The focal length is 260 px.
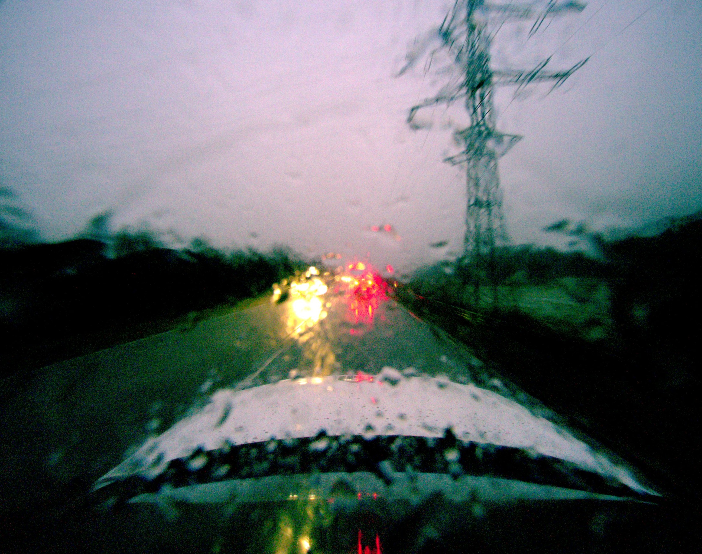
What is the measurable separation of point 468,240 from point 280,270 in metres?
24.3

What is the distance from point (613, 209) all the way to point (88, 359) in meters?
10.5

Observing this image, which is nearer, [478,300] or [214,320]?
[478,300]

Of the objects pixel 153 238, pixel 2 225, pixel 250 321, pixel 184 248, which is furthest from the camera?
pixel 184 248

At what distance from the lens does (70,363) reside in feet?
16.3

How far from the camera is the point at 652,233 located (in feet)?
16.2

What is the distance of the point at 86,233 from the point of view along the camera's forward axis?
13342 millimetres

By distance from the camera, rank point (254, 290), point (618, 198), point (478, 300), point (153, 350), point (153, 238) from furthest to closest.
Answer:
point (254, 290) > point (153, 238) > point (478, 300) > point (153, 350) > point (618, 198)

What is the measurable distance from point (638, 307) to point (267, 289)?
94.6ft

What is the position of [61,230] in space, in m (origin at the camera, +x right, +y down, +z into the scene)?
(-11.12, -1.66, 9.92)

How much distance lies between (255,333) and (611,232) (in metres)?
8.07

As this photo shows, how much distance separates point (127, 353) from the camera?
548 centimetres

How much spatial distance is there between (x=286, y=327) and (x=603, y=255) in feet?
26.0

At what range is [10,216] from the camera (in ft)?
35.8

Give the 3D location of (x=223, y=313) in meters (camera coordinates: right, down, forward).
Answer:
(-5.67, 1.63, 11.21)

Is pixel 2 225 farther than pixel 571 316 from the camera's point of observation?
Yes

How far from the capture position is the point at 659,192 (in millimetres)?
4205

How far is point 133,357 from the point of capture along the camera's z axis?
17.2 feet

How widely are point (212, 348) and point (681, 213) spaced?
8679 millimetres

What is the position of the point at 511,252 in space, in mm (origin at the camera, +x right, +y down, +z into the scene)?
(3762, -538, 6348)

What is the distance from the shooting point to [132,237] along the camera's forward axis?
48.1ft

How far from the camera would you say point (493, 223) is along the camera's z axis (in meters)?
25.2

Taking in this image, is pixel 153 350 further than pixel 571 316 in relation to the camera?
Yes
